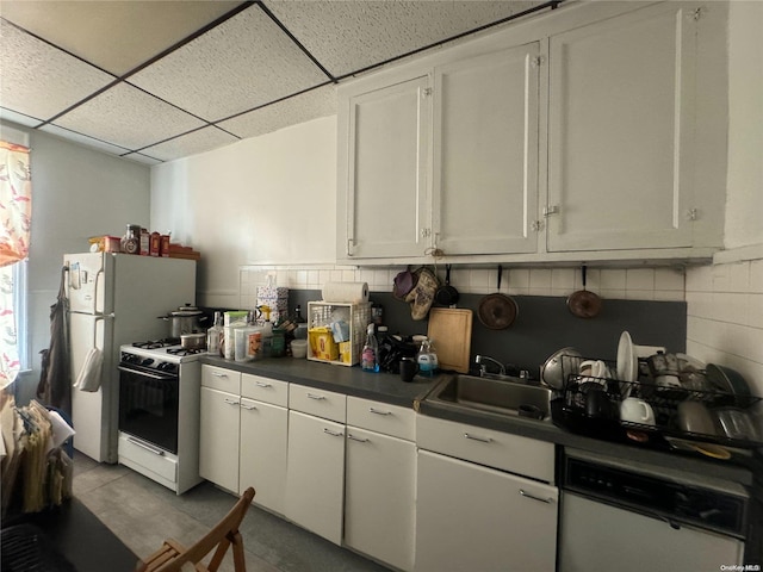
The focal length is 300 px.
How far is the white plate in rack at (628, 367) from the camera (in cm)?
113.3
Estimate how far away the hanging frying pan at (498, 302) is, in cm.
161.3
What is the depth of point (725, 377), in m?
0.940
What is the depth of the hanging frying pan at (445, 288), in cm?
171.4
